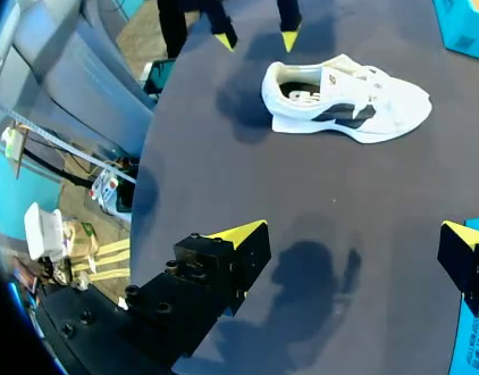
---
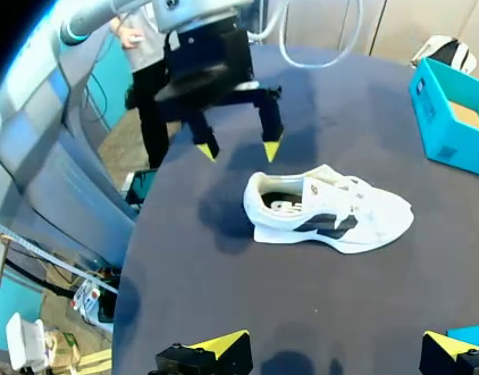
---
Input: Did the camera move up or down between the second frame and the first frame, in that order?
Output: down
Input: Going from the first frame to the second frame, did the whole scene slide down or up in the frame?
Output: down
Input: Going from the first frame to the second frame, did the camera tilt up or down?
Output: up
